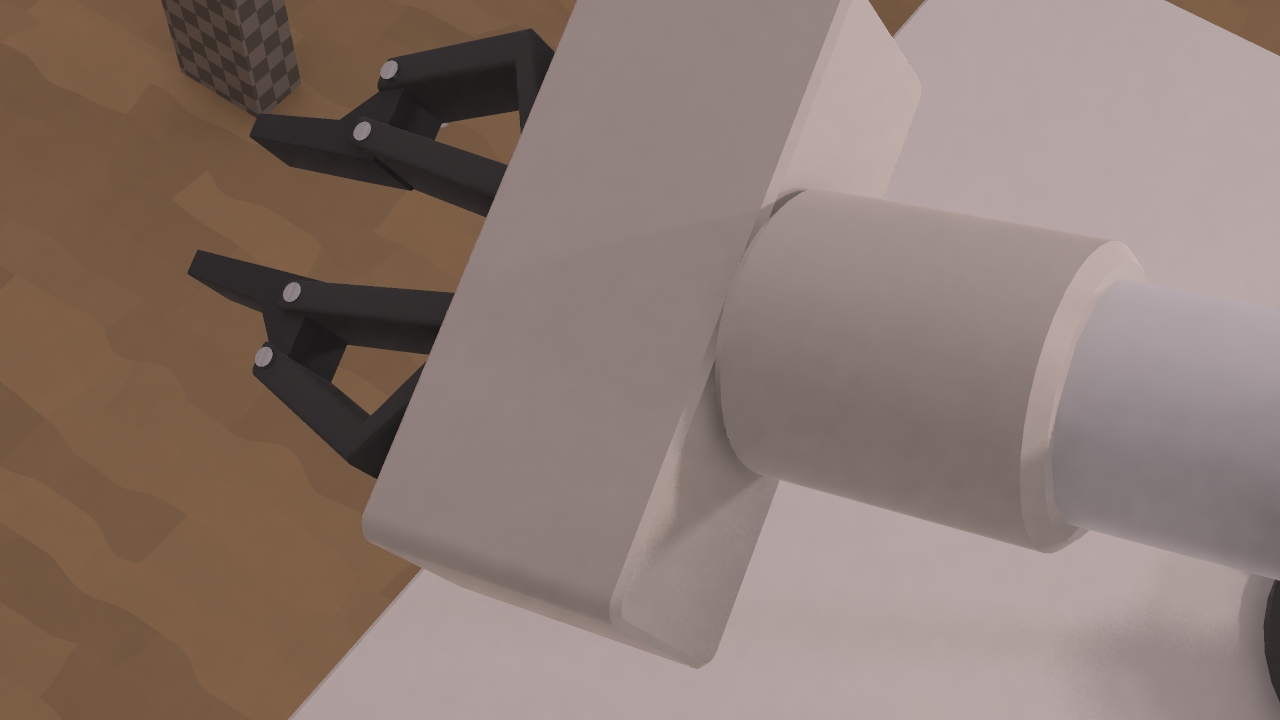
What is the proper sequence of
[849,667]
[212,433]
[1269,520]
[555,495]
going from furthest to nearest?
[212,433] → [849,667] → [555,495] → [1269,520]

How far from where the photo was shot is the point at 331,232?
6.350ft

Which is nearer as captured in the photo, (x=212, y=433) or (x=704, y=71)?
(x=704, y=71)

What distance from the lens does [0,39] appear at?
6.818ft

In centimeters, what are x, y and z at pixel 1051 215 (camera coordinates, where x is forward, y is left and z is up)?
(78.1, -17.5, 6.1)

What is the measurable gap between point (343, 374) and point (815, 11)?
153.4 cm

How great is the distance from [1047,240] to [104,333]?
166.9 centimetres

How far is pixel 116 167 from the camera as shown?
1.979m

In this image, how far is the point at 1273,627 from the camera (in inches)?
26.03

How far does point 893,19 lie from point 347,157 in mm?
1787

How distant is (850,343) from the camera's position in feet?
1.011

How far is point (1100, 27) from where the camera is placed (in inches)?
33.12

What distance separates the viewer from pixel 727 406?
325 mm

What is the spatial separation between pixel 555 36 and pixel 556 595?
1820 millimetres

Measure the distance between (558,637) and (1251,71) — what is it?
0.414 meters

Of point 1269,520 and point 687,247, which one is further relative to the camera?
point 687,247

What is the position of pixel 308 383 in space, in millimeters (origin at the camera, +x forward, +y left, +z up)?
(379, 68, -5)

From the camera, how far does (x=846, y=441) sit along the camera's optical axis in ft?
1.026

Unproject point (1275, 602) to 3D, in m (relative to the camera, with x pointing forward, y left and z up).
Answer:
(0.666, -0.231, -0.088)

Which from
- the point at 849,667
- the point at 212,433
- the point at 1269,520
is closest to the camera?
the point at 1269,520

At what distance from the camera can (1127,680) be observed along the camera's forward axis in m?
0.664

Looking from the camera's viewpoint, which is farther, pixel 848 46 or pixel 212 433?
pixel 212 433
